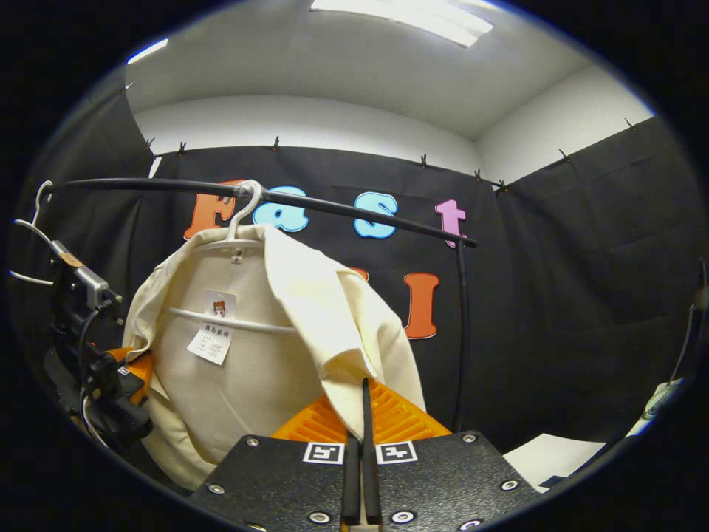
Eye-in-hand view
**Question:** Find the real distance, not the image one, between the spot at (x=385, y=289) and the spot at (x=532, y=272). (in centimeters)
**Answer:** 90.2 cm

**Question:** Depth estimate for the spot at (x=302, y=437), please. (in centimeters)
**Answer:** 7.6 cm

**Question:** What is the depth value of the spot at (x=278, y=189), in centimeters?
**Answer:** 100.8 cm

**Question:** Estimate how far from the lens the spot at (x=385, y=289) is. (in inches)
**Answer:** 38.1 in

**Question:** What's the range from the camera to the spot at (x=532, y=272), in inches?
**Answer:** 42.1 in

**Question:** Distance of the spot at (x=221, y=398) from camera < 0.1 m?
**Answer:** No

